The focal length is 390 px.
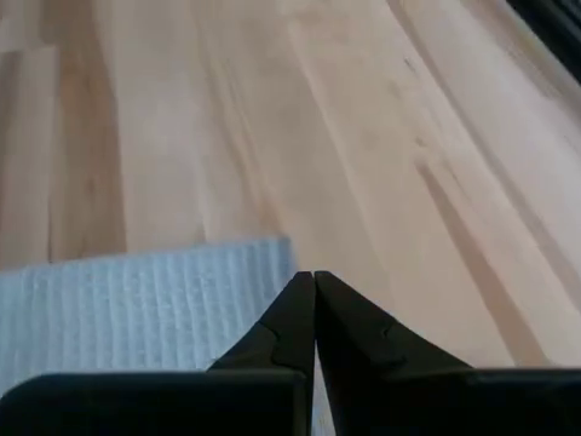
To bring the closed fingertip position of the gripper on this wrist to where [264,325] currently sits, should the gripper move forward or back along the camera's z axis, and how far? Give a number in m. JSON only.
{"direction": "back", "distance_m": 0.037}

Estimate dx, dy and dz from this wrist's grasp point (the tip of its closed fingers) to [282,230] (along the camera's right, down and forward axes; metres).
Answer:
(-0.013, -0.012, 0.115)

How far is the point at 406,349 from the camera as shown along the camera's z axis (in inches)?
2.50

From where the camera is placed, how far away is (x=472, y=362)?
19.0cm

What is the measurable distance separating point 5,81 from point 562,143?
1.285 ft

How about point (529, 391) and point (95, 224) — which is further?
point (95, 224)

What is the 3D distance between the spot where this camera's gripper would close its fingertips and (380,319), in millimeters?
35

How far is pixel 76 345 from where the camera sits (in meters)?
0.187

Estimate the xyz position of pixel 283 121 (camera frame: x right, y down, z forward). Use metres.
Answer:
(-0.005, -0.065, 0.265)

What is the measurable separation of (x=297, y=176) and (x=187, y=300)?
0.324 ft

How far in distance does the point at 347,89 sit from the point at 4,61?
26.2 cm

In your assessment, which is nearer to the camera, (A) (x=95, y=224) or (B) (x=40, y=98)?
(A) (x=95, y=224)

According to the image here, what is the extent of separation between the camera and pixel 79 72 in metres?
0.288

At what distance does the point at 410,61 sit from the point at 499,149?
96 millimetres

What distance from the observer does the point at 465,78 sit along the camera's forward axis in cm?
28.9

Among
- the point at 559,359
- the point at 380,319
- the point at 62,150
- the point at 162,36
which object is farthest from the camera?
the point at 162,36

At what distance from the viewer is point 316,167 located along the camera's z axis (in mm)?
247

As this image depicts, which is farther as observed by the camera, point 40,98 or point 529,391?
point 40,98

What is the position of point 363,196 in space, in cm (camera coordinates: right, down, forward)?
(4.4, -1.3, 23.6)

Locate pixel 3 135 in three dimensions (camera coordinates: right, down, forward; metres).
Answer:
(-0.193, -0.055, 0.256)

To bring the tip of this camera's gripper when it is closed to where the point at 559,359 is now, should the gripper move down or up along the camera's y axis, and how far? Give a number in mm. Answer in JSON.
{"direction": "down", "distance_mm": 50}

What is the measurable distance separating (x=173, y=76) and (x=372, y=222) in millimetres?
180

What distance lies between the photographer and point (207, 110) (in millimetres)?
269

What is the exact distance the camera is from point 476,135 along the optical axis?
0.859 ft

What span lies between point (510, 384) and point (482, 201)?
8.82 inches

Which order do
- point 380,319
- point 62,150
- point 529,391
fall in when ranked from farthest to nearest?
point 62,150
point 380,319
point 529,391

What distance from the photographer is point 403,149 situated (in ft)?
0.835
